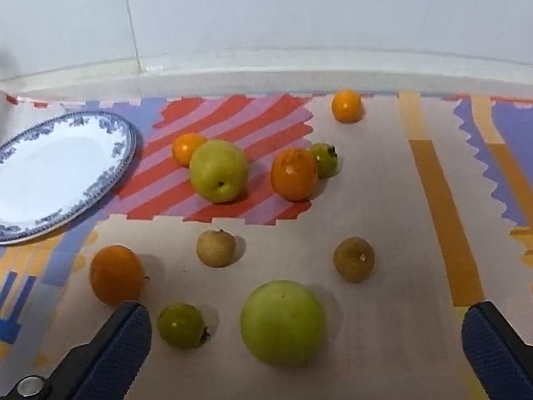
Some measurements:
Is the large green apple at pixel (281,321)'s width under 2 cm?

no

Depth of the large green apple at pixel (281,321) from the viewer?

19.7 cm

Which is at a greater distance from the camera, the blue-rimmed white plate or the small green fruit at pixel (179,323)?

the blue-rimmed white plate

